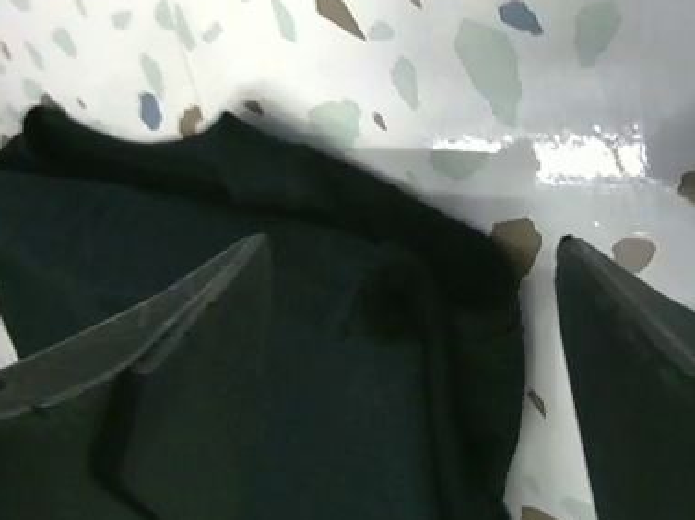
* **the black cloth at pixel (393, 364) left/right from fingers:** 0.2 inches to the left
